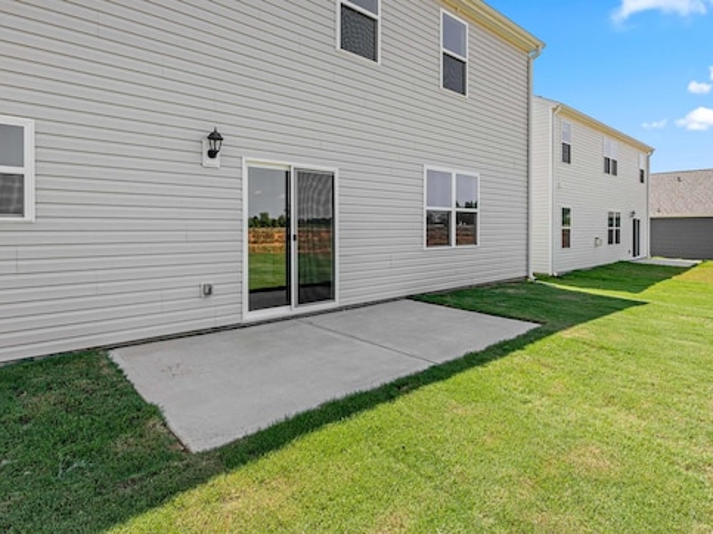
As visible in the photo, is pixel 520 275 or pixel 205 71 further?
pixel 520 275

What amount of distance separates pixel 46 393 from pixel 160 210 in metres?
2.15

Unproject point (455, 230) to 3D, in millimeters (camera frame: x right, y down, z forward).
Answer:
(1886, -698, 8227)

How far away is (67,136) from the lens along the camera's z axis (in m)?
4.04

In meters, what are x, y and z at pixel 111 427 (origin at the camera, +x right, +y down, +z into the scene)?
(-1.54, 1.01, 2.69)

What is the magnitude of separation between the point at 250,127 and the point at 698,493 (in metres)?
5.19

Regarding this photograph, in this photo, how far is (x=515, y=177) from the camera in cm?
974

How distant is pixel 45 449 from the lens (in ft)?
7.91

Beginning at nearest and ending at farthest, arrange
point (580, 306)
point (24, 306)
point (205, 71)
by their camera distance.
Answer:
point (24, 306) < point (205, 71) < point (580, 306)

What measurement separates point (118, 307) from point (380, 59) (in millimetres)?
5190

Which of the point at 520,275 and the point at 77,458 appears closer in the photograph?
the point at 77,458

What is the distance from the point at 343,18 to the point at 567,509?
646cm

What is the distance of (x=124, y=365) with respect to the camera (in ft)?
12.7

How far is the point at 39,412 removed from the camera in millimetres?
2865

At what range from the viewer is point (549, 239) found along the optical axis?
12150 millimetres

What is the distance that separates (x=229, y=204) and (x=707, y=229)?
81.3 feet

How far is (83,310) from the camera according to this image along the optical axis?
4.21 meters

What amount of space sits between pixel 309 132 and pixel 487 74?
4986 mm

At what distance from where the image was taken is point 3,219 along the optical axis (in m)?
3.76

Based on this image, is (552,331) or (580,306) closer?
(552,331)

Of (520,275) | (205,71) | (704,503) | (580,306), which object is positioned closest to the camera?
(704,503)

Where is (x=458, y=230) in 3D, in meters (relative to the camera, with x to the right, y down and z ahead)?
(1.96, -0.70, 8.30)

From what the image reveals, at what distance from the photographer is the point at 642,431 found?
274cm
